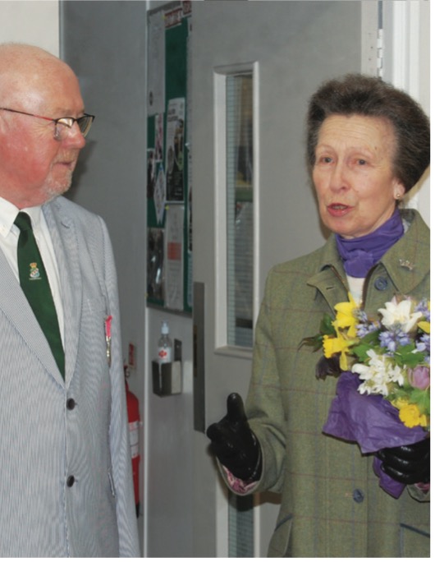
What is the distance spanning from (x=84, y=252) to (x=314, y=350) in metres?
0.58

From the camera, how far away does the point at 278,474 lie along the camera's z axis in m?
2.08

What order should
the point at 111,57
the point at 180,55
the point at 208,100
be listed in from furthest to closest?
the point at 111,57 → the point at 180,55 → the point at 208,100

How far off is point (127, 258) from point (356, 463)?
7.76ft

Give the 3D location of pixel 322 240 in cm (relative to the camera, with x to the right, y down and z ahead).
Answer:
(29, -11, 247)

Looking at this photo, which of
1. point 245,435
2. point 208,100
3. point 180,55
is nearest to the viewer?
point 245,435

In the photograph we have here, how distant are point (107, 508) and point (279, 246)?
934 millimetres

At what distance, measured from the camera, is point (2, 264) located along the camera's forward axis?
1868 millimetres

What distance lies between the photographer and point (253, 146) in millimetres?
2691

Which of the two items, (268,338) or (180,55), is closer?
(268,338)

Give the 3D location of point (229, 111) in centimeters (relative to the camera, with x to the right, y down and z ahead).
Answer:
(4, -53, 280)

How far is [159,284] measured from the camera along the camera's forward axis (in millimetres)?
3822

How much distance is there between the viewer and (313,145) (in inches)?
83.1

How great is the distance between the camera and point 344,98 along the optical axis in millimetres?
2012

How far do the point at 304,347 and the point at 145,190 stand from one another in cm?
208

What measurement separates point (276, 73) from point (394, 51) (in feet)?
1.26

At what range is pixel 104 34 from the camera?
167 inches

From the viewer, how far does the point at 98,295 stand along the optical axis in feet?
6.77

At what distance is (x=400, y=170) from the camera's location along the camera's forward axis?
200 cm

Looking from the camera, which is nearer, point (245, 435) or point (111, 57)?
point (245, 435)

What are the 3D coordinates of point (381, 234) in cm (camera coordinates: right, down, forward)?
(36, -10, 198)

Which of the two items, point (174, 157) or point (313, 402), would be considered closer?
point (313, 402)

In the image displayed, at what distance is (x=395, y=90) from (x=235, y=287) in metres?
0.99
